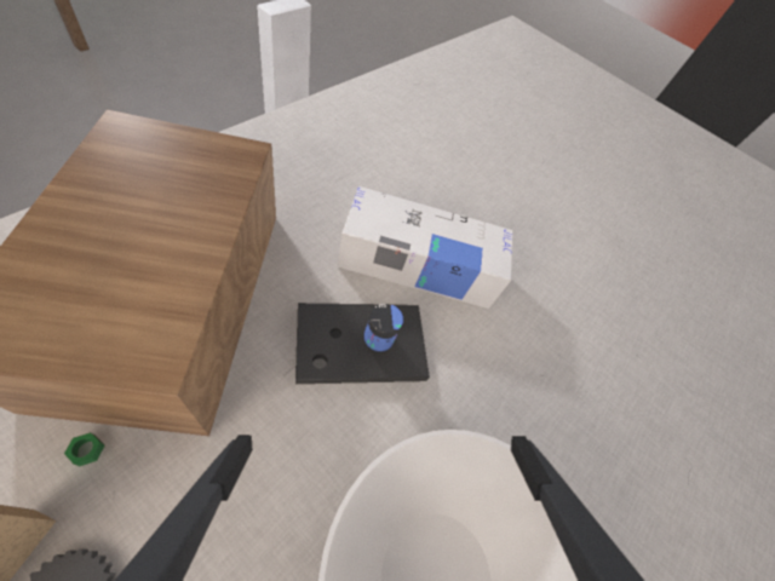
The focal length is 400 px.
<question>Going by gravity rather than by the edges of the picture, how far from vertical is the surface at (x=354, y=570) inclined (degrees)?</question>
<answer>45°</answer>
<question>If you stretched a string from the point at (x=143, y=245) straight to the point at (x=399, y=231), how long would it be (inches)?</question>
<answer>7.1 inches</answer>
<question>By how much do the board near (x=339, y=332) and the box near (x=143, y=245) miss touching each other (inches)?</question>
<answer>1.5 inches</answer>
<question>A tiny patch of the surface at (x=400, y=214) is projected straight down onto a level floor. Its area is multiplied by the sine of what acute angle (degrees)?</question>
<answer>90°</answer>
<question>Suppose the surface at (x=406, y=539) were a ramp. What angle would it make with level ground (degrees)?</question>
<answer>0°</answer>
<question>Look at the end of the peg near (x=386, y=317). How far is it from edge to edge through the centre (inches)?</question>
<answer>0.9 inches</answer>
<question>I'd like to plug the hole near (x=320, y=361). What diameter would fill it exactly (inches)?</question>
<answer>0.5 inches</answer>
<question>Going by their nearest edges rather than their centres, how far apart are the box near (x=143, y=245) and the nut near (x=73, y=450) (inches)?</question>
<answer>0.3 inches</answer>
